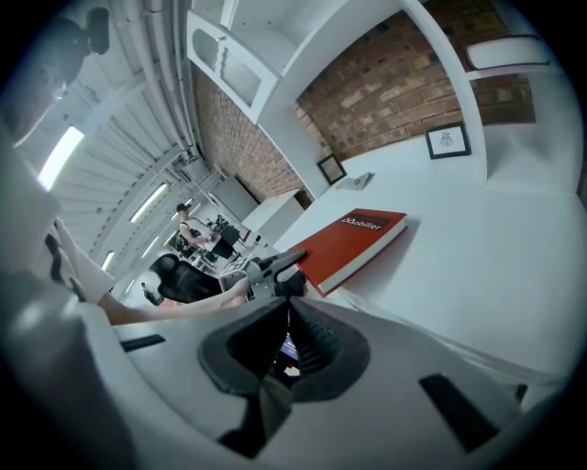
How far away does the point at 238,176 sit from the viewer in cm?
237.5

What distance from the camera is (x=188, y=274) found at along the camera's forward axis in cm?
104.6

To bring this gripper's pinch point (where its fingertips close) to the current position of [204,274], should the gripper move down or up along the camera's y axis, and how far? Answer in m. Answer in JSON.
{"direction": "down", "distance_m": 0.363}

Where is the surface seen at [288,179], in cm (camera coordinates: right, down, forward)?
(-3.6, -54.8, 140.1)

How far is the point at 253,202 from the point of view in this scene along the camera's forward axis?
2614 mm

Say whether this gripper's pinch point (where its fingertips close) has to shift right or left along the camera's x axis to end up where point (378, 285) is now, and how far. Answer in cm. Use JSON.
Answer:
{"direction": "right", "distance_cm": 17.8}

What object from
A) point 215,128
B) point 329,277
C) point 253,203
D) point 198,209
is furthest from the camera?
point 198,209

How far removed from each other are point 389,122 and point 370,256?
2.051 ft

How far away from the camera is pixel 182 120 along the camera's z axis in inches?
52.57

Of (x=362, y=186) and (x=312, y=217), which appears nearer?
(x=362, y=186)

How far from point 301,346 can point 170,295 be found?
116.2cm

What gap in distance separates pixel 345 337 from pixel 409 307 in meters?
0.22

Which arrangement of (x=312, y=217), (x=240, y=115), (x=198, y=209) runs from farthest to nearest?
(x=198, y=209)
(x=240, y=115)
(x=312, y=217)

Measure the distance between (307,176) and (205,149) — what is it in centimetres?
293.1

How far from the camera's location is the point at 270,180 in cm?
169.1

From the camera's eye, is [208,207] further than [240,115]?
Yes

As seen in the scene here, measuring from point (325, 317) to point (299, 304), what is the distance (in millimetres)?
23

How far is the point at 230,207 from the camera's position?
242.9 centimetres

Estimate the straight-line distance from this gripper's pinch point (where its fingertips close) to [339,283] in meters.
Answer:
0.16

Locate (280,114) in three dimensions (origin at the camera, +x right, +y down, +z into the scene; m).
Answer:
(-0.062, -0.622, 0.605)

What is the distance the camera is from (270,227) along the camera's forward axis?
1292 mm

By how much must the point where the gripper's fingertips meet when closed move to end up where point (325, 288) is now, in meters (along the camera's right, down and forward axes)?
(0.064, 0.044, 0.117)

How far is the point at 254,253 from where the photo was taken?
2834mm

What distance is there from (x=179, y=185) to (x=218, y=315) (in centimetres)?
489.4

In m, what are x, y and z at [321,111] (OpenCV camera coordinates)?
(0.160, -0.653, 0.608)

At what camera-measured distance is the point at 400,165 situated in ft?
1.51

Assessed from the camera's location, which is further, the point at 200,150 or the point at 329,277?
the point at 200,150
